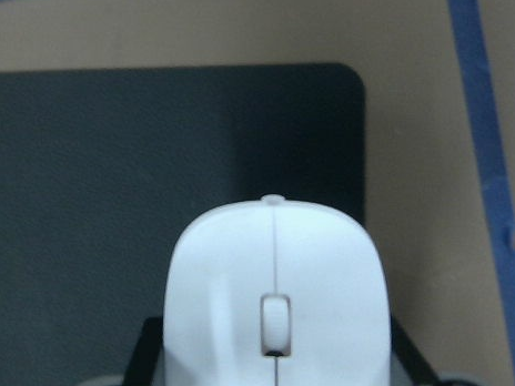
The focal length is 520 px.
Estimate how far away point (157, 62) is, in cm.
18.5
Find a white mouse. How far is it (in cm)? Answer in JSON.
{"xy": [276, 306], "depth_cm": 12.6}
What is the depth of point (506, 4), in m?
0.18
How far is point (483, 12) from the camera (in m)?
0.18
